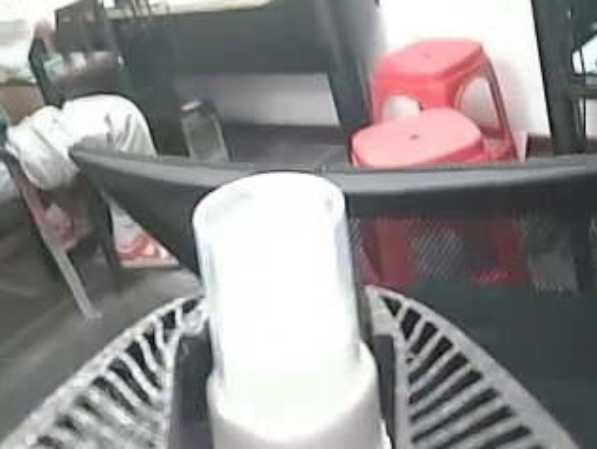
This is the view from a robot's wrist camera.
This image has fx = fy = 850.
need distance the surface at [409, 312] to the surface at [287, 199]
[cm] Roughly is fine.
2

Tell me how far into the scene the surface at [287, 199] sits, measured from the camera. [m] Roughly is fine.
0.11

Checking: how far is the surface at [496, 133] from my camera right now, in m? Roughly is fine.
2.06

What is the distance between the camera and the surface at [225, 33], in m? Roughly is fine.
2.29

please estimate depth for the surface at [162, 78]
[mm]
2229

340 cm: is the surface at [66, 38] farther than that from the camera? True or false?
false

